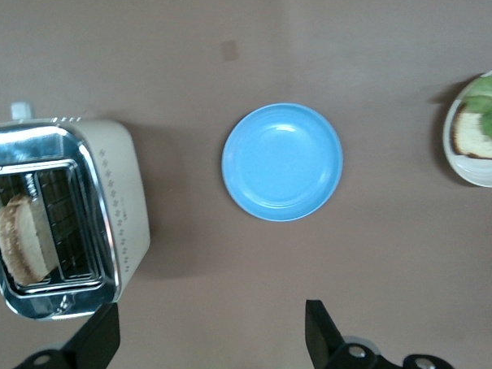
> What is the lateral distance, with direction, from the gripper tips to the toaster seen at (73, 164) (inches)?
left 6.8 in
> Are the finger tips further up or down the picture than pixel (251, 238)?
down
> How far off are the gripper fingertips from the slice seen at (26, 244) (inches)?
11.1 in
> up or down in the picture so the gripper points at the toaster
up
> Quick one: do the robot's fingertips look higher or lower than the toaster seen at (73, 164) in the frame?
lower
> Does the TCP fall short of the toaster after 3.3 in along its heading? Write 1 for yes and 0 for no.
1
